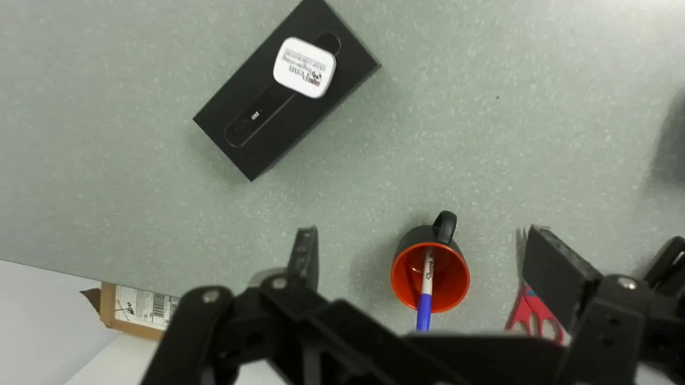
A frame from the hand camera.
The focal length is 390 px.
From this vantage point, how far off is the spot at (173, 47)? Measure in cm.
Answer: 52.5 cm
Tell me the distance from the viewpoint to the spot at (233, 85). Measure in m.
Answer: 0.448 m
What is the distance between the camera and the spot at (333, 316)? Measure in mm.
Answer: 94 mm
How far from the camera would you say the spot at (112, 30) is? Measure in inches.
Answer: 21.0 in
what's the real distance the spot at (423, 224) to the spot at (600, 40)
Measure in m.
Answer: 0.290 m
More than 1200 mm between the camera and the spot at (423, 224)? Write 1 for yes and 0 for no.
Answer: 0
